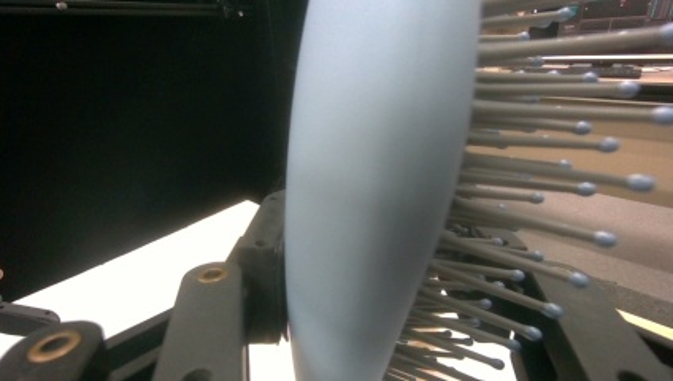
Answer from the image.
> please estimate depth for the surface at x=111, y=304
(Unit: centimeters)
40.7 centimeters
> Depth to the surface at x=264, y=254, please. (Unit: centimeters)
7.4 centimeters
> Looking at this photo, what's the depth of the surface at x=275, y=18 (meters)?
1.362 meters
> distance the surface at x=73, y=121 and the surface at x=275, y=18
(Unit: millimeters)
798 millimeters
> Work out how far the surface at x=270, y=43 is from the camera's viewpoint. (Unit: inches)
55.5 inches
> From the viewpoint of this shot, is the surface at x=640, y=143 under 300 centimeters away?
yes
